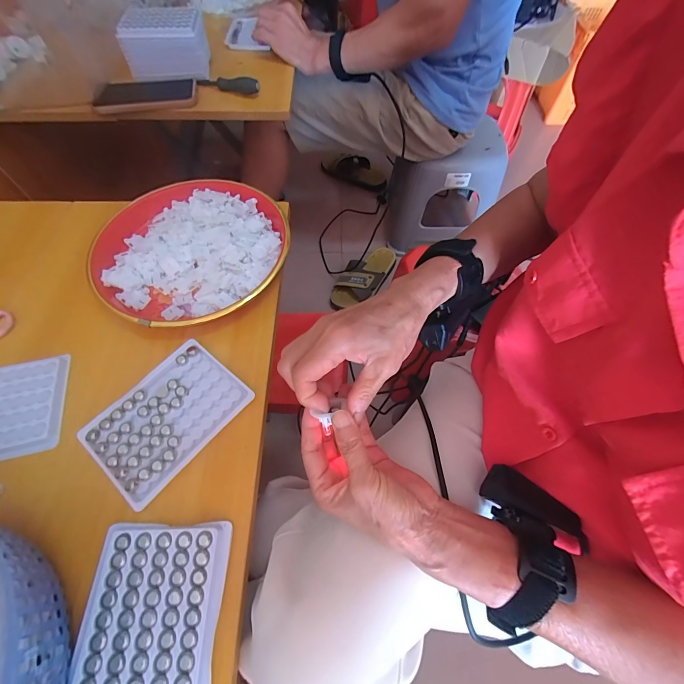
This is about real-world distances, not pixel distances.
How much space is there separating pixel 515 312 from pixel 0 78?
868mm

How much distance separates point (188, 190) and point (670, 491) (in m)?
0.52

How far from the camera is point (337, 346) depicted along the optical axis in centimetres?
22.7

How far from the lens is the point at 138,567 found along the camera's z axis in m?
0.24

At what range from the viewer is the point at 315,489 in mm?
251

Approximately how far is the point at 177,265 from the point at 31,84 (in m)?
0.49

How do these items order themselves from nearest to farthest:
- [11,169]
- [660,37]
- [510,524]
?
[660,37]
[510,524]
[11,169]

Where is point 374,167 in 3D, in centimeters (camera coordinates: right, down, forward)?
(11.9, -63.5, 117.9)

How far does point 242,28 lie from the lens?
66.1 centimetres

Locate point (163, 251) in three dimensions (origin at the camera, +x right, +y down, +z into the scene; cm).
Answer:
(-20.6, -10.4, 37.2)

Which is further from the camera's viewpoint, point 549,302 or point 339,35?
point 339,35

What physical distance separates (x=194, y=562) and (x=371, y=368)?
0.644ft

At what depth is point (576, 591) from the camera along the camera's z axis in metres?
0.20

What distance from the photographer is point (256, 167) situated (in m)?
0.79

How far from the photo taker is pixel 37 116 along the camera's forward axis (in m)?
0.52

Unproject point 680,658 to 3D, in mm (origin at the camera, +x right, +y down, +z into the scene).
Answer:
(194, 181, 185)

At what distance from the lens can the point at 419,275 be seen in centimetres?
26.9

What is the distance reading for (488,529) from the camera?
9.22 inches

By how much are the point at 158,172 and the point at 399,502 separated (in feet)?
3.26

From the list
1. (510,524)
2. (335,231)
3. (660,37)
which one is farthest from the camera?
(335,231)

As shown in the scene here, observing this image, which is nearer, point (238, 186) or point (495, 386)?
point (495, 386)

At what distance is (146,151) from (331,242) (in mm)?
530

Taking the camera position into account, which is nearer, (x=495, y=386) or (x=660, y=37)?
(x=660, y=37)
